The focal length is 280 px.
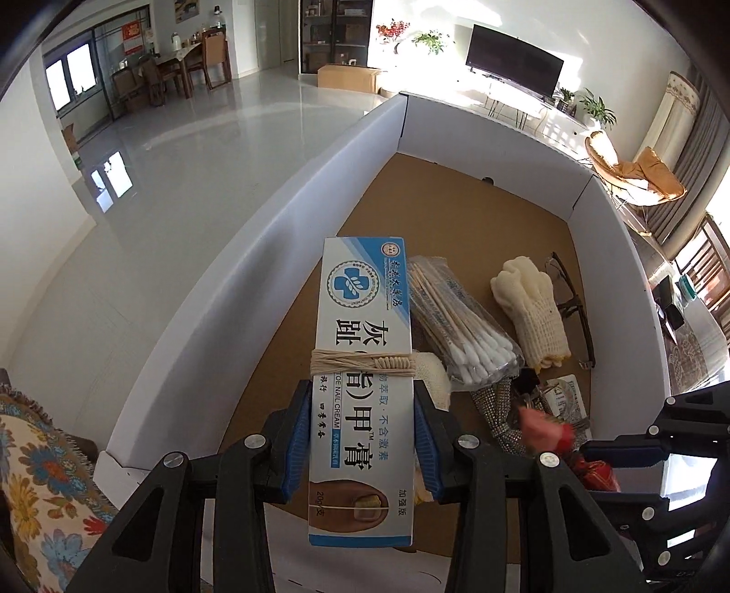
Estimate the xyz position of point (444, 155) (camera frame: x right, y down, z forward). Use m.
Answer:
(0.131, -0.242, 0.362)

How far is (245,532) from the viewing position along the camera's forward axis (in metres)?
0.043

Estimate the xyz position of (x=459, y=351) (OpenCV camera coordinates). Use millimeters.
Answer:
(65, 23, 170)

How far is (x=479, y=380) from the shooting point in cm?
16.5

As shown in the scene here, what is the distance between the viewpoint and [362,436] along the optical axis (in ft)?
0.330

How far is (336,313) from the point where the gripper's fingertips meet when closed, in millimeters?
38

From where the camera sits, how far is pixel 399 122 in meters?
0.323

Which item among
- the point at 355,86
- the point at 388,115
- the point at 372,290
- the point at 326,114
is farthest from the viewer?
the point at 355,86

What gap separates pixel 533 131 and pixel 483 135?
2531 millimetres

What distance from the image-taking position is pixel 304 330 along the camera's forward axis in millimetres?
203

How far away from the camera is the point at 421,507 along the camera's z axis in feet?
0.493

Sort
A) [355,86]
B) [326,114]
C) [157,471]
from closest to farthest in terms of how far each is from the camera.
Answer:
[157,471]
[326,114]
[355,86]

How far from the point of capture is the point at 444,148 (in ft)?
1.165

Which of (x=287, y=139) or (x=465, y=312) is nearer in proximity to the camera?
(x=465, y=312)

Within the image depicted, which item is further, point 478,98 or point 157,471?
point 478,98

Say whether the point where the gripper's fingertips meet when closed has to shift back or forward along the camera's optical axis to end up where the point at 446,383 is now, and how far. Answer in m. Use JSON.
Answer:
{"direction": "forward", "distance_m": 0.032}

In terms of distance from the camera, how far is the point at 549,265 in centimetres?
26.9

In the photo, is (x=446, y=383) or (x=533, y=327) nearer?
(x=446, y=383)

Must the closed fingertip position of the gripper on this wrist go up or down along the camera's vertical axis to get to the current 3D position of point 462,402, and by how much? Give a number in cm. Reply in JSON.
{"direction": "down", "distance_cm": 2.7}

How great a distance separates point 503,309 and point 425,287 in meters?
0.085

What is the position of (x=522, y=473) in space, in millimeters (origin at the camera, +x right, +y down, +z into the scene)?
(49, 47, 63)

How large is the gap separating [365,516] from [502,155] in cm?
44.9

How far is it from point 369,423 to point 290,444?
0.035 m

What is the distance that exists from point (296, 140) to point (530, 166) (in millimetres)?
1556

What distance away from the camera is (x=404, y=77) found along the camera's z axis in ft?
6.378

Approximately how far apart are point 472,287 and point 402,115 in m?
0.274

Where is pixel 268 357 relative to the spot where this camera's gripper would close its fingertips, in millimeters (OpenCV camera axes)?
(-63, -5, 59)
